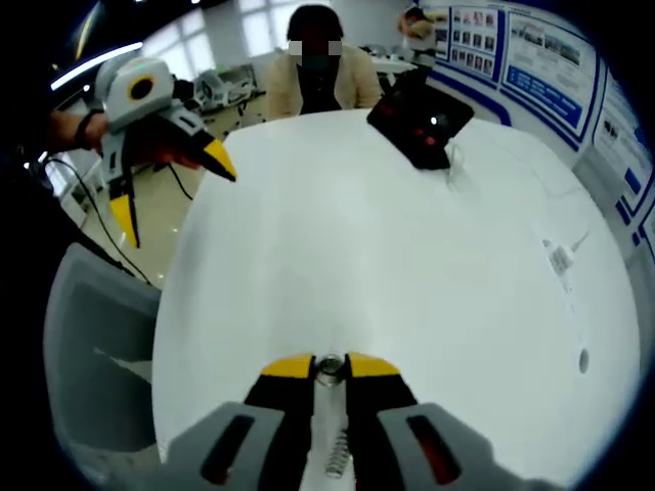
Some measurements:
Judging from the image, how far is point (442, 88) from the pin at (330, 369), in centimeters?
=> 390.0 cm.
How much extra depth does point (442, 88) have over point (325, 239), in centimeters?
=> 205.7 cm.
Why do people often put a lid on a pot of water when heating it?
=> A lid keeps the heat in, so the water boils sooner.
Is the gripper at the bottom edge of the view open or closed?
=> It is closed on a small object.
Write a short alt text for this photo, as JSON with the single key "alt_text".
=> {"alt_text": "Wide-angle view from a gripper over a white table, with a person seated at the far side and another gripper at the left"}
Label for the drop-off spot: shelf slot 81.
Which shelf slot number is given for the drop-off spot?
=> Slot 81
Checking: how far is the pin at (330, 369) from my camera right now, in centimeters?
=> 10.0 cm.
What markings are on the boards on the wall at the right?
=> They have blue borders with printed text and pictures.
